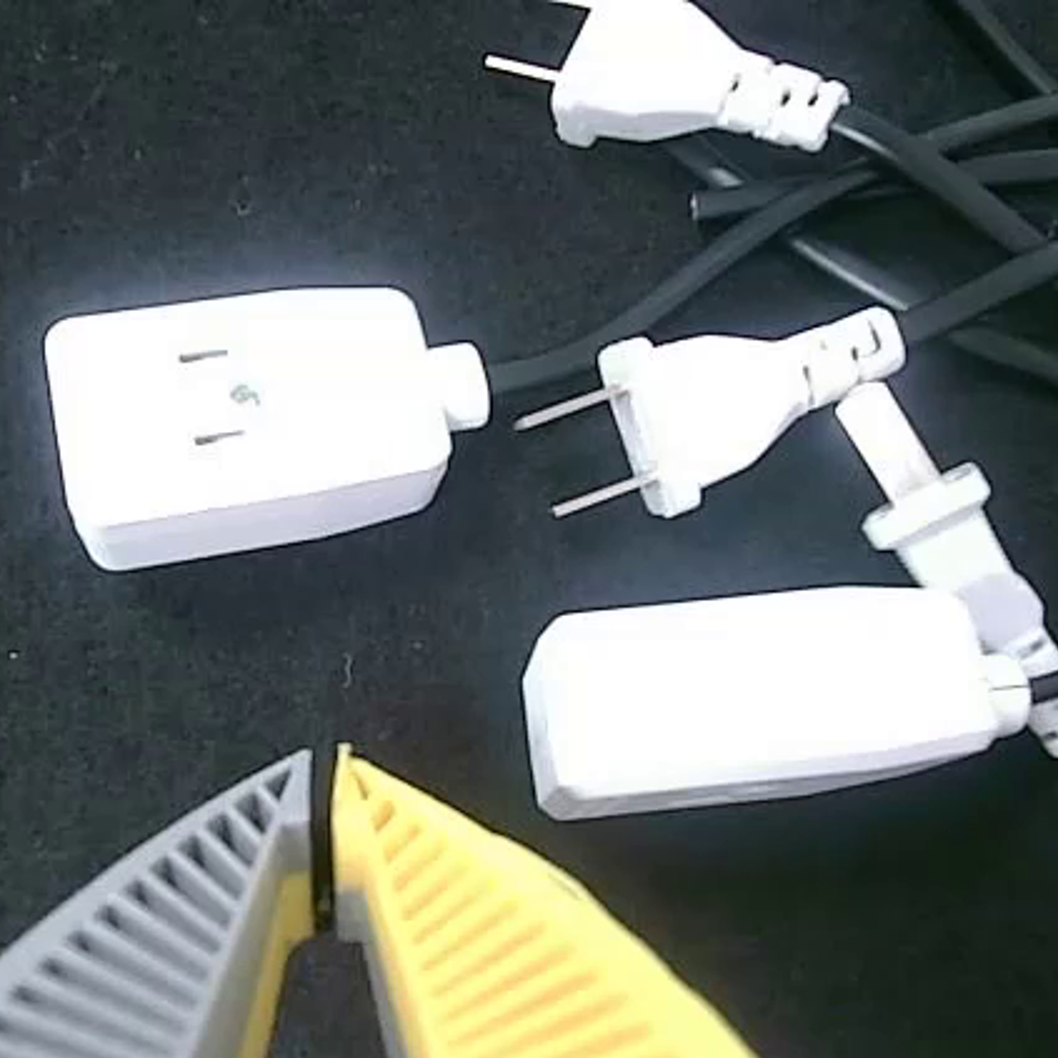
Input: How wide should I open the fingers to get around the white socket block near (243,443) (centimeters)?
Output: 3.3 centimeters or so.
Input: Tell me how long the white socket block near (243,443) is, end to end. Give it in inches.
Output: Around 2.2 inches, longest side.
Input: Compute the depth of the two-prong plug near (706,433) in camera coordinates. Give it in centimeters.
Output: Approximately 14.9 centimeters.
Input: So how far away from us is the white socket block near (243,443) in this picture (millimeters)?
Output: Estimated at 143 millimeters.
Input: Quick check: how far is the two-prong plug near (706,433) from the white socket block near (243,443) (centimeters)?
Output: They're about 6.0 centimeters apart.
